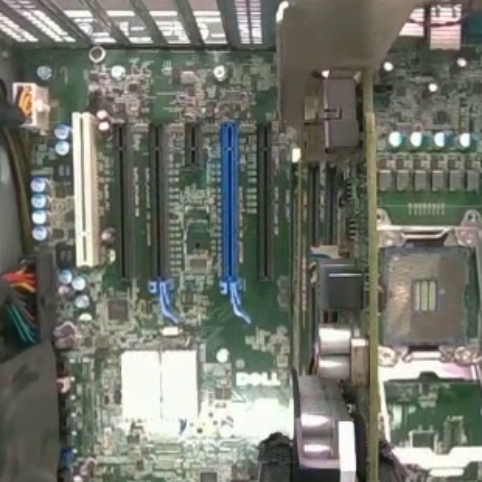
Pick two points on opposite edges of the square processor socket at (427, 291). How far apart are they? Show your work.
True span: about 5.8 cm
Edges: (427, 247), (427, 344)
Span in the image = 344 - 247 = 97 px
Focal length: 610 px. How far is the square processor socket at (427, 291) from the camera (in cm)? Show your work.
Distance = focal length * true span / span in the image = 610 * 5.8 / 97 = 36.5 cm
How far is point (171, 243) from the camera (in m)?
0.358
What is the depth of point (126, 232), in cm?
35.5
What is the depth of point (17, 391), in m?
0.291
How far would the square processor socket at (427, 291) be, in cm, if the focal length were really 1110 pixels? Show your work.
Distance = focal length * true span / span in the image = 1110 * 5.8 / 97 = 66.4 cm
